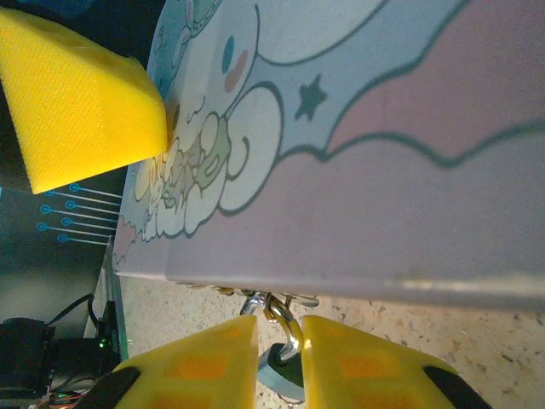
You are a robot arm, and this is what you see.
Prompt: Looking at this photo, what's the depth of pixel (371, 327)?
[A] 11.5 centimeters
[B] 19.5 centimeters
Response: [A]

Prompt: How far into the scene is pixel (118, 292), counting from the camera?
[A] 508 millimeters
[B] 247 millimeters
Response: [A]

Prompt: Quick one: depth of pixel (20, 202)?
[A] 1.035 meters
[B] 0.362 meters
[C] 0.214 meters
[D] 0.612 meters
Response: [D]

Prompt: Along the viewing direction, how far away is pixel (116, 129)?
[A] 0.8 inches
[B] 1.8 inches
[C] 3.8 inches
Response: [C]

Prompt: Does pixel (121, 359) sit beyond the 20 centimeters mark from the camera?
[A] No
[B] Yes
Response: [B]

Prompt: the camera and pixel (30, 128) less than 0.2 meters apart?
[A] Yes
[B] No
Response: [A]

